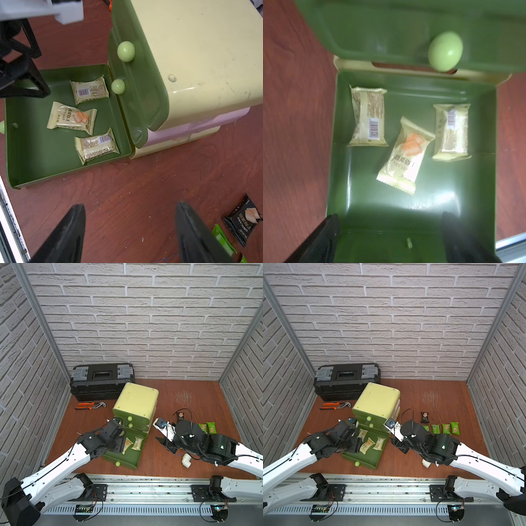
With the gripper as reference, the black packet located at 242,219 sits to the right.
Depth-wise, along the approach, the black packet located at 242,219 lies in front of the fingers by 16.7 centimeters.
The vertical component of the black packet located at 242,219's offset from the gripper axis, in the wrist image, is 24.5 centimeters down.
